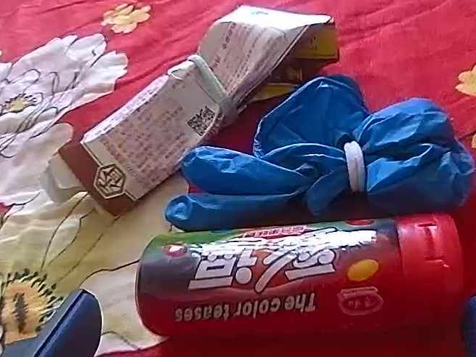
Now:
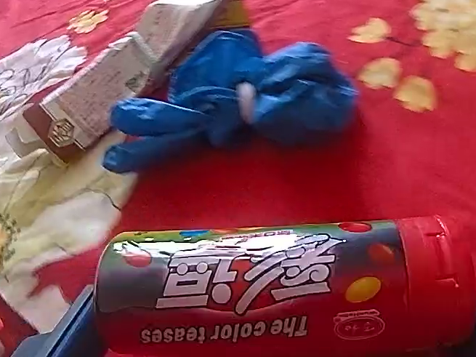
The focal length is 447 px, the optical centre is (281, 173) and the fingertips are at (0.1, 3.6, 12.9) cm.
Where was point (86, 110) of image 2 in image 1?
[140, 154]
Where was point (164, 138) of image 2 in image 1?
[250, 199]
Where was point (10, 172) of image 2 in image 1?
[44, 218]
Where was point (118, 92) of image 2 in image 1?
[179, 133]
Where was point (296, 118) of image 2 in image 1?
[419, 189]
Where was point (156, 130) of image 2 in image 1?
[240, 188]
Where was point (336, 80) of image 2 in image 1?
[455, 145]
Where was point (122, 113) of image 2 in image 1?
[197, 164]
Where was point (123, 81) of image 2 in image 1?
[185, 119]
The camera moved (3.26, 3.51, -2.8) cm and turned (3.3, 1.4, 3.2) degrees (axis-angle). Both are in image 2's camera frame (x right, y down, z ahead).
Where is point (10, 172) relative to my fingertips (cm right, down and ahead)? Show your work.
In image 1: (44, 218)
Lens distortion: noticeable, but triangulation still works here
Corrected for the turn = (44, 218) rotated by (-3.3, -1.4, -3.2) degrees = (31, 259)
Disparity in y = 259 − 172 = 87 px
Pixels from centre = 259 − 173 = 86 px
Depth = (focal length × move down − pixels from centre × move ahead) / disparity = (447 × 3.51 − 86 × (-2.8)) / 87 = (1568.97 − (-240.8)) / 87 = 1809.77 / 87 = 20.8 cm
Right of the camera ≈ -14.5 cm
Down from the camera ≈ 0.0 cm
From the fingertips = (right, down, depth) − fingertips = (-14.5, 0.0, 20.8) − (0.1, 3.6, 12.9) = (-14.6, -3.6, 7.9) cm
Between the fingers? no
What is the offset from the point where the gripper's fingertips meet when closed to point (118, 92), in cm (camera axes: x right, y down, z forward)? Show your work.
In image 1: (179, 133)
Lens distortion: noticeable, but triangulation still works here
Corrected for the turn = (179, 133) rotated by (-3.3, -1.4, -3.2) degrees = (166, 165)
Disparity in y = 165 − 92 = 73 px
Pixels from centre = 165 − 173 = -8 px
Depth = (focal length × move down − pixels from centre × move ahead) / disparity = (447 × 3.51 − (-8) × (-2.8)) / 73 = (1568.97 − 22.4) / 73 = 1546.57 / 73 = 21.2 cm
Right of the camera ≈ -8.2 cm
Down from the camera ≈ -4.1 cm
From the fingertips = (right, down, depth) − fingertips = (-8.2, -4.1, 21.2) − (0.1, 3.6, 12.9) = (-8.3, -7.7, 8.3) cm
Between the fingers? no
